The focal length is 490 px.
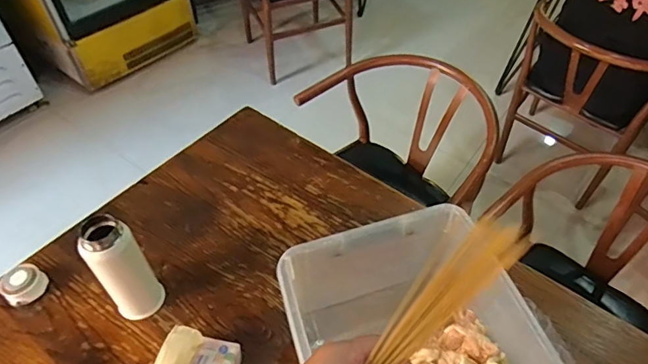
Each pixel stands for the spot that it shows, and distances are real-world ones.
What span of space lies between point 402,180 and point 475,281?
42.08 inches

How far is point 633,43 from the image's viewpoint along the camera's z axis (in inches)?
51.73

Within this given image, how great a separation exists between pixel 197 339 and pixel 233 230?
9.74 inches

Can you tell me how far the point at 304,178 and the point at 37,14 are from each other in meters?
1.65

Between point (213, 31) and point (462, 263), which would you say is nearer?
point (462, 263)

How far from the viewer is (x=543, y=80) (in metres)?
1.61

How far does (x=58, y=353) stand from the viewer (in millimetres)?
802

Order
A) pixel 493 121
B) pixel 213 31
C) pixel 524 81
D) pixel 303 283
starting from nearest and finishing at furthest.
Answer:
1. pixel 303 283
2. pixel 493 121
3. pixel 524 81
4. pixel 213 31

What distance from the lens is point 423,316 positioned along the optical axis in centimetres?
40.6

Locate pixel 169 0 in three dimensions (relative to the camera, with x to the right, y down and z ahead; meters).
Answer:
(-0.693, -0.825, 2.326)

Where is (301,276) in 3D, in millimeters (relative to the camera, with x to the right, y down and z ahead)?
(-29, 135, 720)

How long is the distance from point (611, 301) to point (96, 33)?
6.988ft

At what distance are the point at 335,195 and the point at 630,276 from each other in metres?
1.35

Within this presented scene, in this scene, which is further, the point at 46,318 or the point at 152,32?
the point at 152,32

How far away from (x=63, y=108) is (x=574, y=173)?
82.88 inches

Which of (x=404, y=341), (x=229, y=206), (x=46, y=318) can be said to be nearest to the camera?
(x=404, y=341)

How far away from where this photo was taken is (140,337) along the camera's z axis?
0.82 meters

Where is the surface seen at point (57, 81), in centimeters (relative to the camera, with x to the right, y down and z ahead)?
(-108.7, -41.8, 218.3)

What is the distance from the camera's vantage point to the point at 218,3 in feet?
9.06

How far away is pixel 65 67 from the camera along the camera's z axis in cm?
216.2

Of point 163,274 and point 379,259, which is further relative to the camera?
point 163,274

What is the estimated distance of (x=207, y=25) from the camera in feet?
8.59

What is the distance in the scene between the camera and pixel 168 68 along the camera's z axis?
2.37 m
